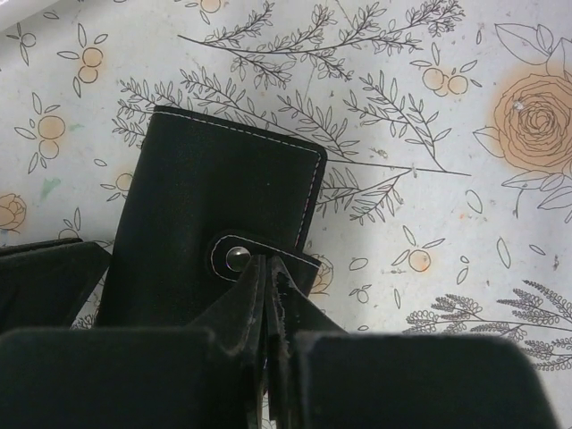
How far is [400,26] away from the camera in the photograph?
16.6cm

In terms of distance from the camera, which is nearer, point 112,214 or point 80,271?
point 80,271

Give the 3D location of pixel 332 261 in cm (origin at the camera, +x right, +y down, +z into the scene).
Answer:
(2.0, 2.0, 16.5)

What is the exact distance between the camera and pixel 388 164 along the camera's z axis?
6.49 inches

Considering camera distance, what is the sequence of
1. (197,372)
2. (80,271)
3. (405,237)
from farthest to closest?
(405,237), (80,271), (197,372)

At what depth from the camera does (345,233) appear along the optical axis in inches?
6.49

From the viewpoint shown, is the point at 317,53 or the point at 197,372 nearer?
the point at 197,372

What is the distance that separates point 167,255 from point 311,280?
0.060m

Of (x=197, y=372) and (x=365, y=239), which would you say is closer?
(x=197, y=372)

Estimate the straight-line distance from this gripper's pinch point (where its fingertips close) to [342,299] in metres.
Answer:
0.039

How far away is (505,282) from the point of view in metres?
0.163

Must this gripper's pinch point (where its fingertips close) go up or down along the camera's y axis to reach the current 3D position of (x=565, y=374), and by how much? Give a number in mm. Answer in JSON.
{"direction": "down", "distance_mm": 46}

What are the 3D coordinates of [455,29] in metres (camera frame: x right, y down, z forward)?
(0.071, -0.078, 0.165)

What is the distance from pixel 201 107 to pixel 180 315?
0.290ft

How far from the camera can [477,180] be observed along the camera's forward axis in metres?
0.164

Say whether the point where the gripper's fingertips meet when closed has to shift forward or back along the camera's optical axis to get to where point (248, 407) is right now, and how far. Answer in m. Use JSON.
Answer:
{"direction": "back", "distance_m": 0.093}

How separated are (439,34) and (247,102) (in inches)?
3.37

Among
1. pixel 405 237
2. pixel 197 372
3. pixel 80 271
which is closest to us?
pixel 197 372

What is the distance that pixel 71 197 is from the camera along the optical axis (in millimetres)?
168

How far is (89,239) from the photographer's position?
0.549 feet

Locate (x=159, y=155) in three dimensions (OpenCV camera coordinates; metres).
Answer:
(-0.052, -0.025, 0.158)

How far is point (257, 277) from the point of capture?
117 millimetres

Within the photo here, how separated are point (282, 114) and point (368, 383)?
0.481 feet

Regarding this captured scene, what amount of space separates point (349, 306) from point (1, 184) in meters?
0.164

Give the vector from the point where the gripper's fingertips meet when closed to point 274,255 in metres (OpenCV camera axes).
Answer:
(0.003, -0.004, 0.005)

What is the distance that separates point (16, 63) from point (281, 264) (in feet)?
0.500

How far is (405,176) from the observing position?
0.165 m
